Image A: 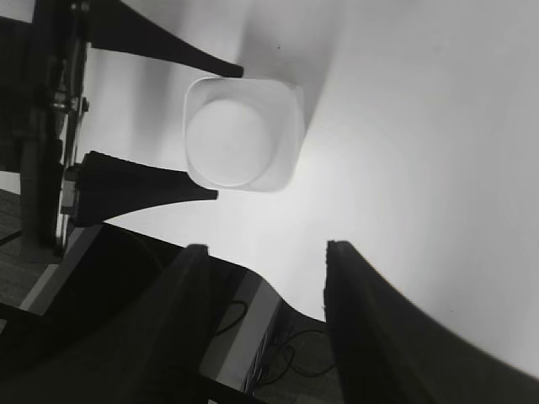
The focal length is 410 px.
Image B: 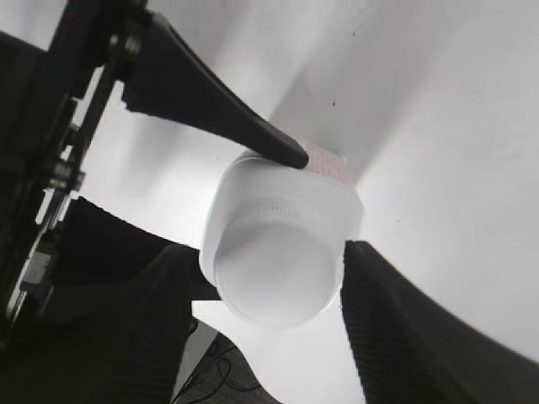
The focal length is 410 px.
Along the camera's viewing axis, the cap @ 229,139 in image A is 17.6 cm out.
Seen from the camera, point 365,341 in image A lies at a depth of 8.2 cm.
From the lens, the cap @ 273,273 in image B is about 13.1 cm away.
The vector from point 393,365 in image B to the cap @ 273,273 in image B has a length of 5.5 cm.
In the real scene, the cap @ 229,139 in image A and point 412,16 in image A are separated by 16.2 cm, point to point.
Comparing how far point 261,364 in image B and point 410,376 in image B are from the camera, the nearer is point 410,376 in image B.
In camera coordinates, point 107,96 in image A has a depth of 30.9 cm.
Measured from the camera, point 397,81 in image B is 22.4 cm away.
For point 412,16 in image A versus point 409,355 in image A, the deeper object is point 412,16 in image A.
